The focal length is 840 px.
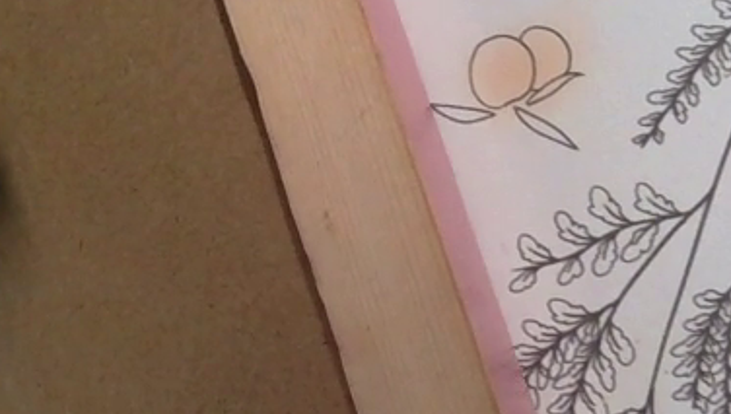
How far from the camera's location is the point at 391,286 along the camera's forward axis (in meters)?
0.10

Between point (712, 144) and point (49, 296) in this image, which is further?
point (49, 296)

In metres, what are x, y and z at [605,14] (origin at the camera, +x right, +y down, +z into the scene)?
(0.030, -0.024, 0.105)

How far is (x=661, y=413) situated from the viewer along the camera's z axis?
9.7 cm

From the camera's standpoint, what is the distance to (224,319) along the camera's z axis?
0.366ft

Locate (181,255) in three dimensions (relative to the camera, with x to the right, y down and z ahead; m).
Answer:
(-0.023, 0.006, 0.114)

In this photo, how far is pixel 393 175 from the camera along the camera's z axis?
0.10 m

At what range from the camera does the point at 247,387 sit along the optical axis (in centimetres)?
11.0

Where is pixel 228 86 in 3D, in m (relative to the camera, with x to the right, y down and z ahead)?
(-0.017, -0.015, 0.114)

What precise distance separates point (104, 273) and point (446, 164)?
48 mm

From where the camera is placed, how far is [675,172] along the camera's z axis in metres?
0.10

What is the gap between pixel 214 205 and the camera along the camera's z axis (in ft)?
0.37

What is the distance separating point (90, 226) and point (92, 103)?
0.02m

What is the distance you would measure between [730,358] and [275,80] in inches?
2.54

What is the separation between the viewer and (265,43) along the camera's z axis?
4.20 inches

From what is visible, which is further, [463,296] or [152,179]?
[152,179]

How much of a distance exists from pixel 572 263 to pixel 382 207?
2.5 cm

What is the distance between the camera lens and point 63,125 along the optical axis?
12.1 cm

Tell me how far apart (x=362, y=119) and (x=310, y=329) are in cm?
2.7

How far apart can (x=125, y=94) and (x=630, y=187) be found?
0.221ft
